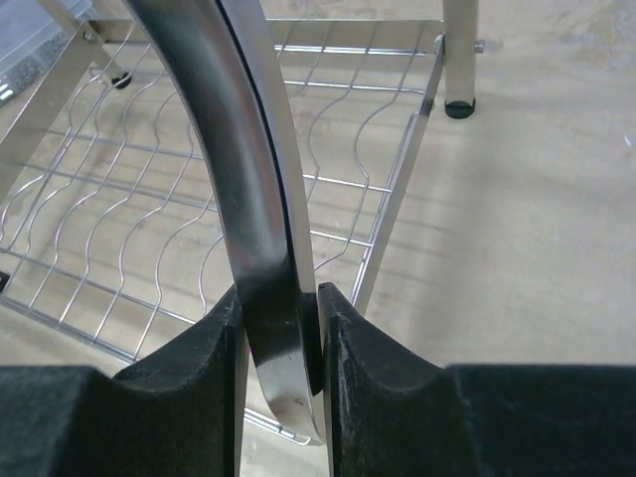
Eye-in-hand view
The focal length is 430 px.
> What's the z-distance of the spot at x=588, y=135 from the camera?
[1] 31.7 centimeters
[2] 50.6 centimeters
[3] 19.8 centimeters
[1] 31.7 centimeters
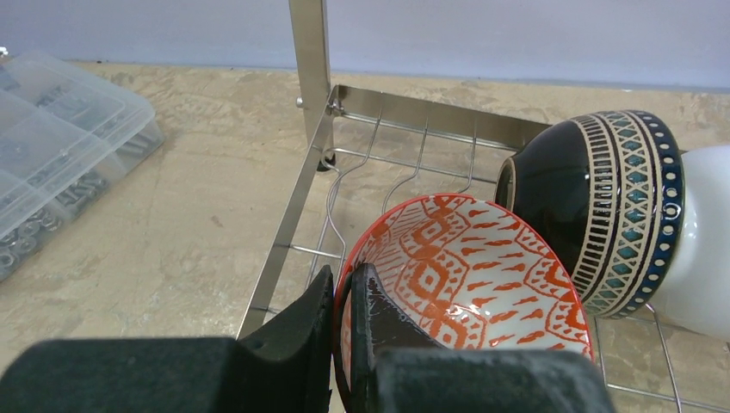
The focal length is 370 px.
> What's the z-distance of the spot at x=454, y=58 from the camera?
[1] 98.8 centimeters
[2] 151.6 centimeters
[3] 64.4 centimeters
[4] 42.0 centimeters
[4] 42.0 centimeters
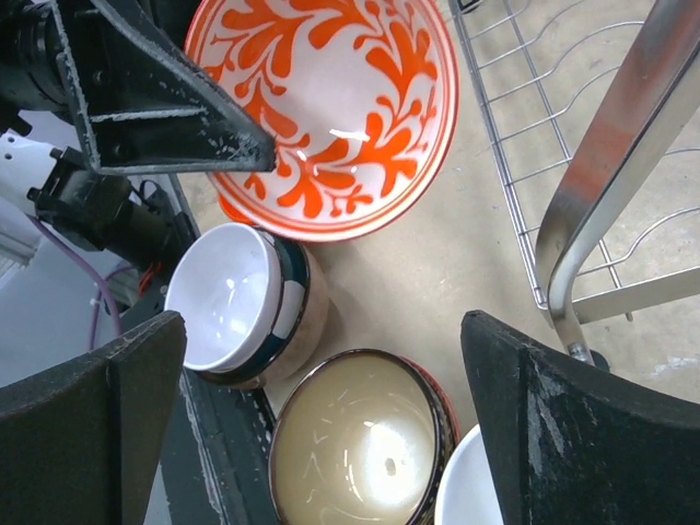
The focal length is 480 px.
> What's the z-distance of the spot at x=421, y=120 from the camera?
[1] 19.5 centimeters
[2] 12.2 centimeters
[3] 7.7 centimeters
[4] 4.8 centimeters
[1] 19.5 centimeters
